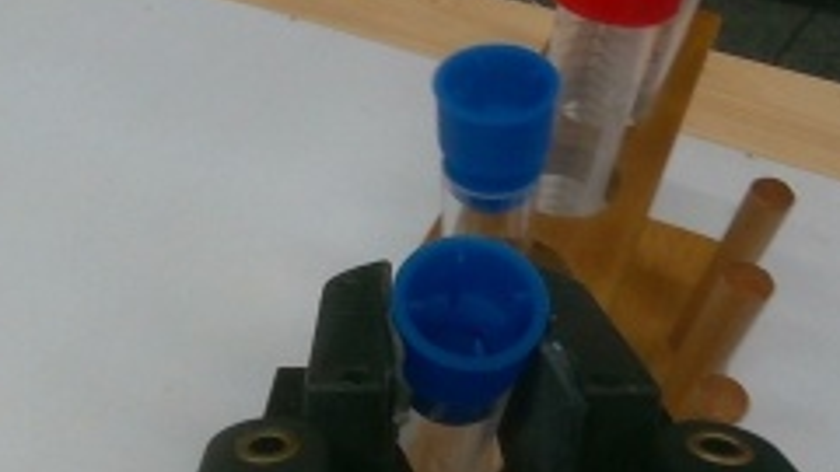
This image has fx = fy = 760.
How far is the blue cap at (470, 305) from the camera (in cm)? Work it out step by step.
Actual size ≈ 2.2 cm
Endpoints: (470, 239), (470, 421)
Size in pixels = 421 - 239 = 182 px
Distance from the camera = focal length · actual size / size in pixels = 760 · 2.2 / 182 = 9.2 cm
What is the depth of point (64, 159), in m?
0.282
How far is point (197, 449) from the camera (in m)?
0.205
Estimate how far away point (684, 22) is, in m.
0.138
